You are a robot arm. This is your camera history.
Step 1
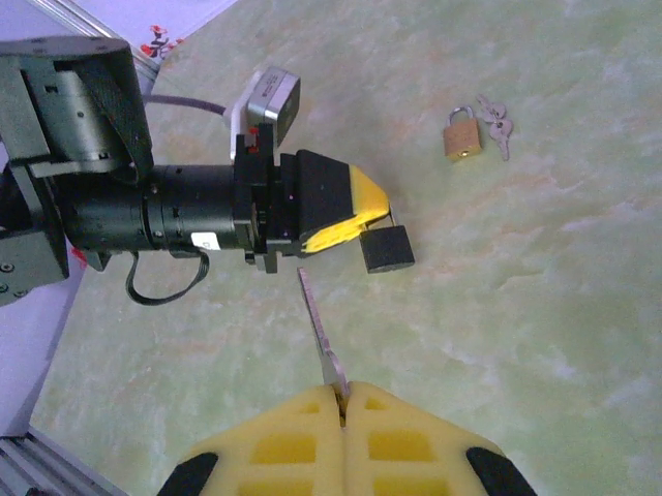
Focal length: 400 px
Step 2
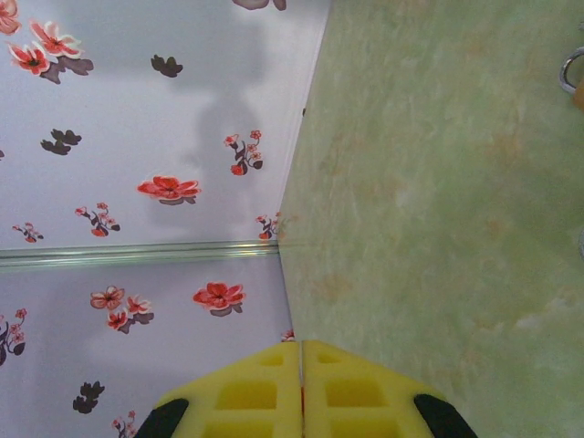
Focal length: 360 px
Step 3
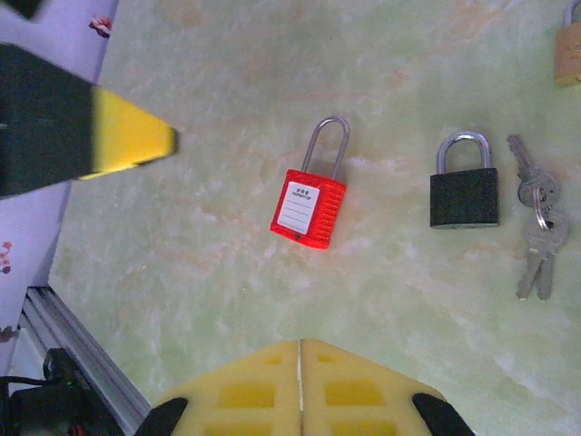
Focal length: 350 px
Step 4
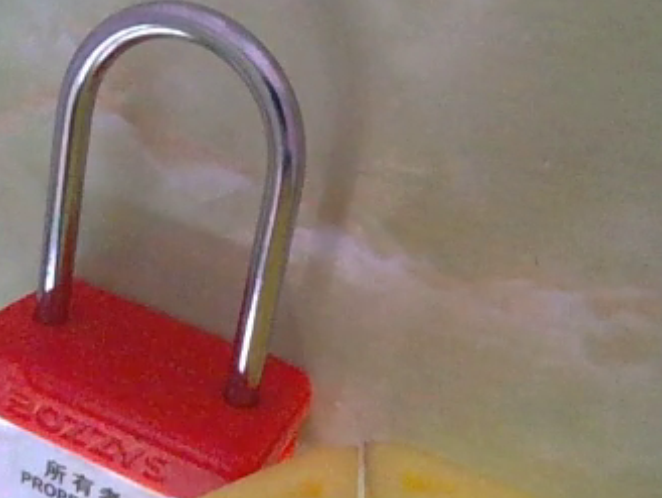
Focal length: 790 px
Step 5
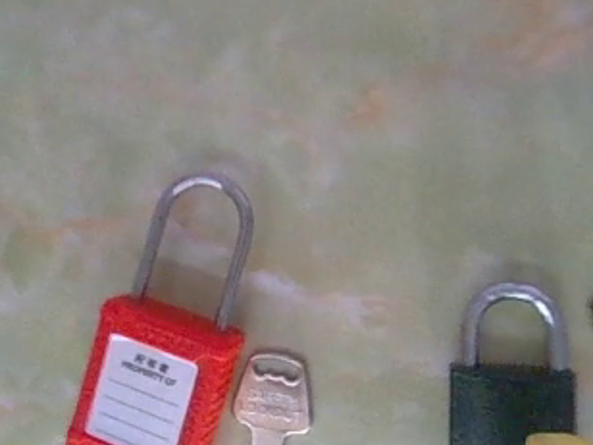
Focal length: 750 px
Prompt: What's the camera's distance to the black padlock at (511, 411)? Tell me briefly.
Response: That's 19.6 centimeters.

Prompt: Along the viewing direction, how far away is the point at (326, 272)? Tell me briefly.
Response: I'd say 21.8 centimeters.

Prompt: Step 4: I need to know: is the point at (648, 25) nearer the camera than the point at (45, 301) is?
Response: yep

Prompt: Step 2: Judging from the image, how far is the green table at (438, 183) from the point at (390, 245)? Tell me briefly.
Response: Estimated: 9.1 centimeters.

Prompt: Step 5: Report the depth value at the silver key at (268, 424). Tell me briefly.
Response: Looks like 22.3 centimeters.

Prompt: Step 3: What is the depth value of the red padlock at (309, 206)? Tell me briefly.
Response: That's 22.6 centimeters.

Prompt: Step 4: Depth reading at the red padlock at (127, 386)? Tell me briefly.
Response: The depth is 9.1 centimeters.

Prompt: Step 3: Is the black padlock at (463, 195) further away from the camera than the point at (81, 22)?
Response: nope

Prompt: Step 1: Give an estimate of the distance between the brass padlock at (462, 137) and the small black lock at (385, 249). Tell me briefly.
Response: Close to 9.8 centimeters.

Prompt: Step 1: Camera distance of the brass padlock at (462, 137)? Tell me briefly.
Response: It's roughly 28.2 centimeters from the lens.

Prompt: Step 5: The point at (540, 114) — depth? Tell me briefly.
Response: The camera is 20.5 centimeters from the point at (540, 114).

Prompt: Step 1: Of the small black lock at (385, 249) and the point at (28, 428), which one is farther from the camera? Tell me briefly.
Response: The point at (28, 428) is further.

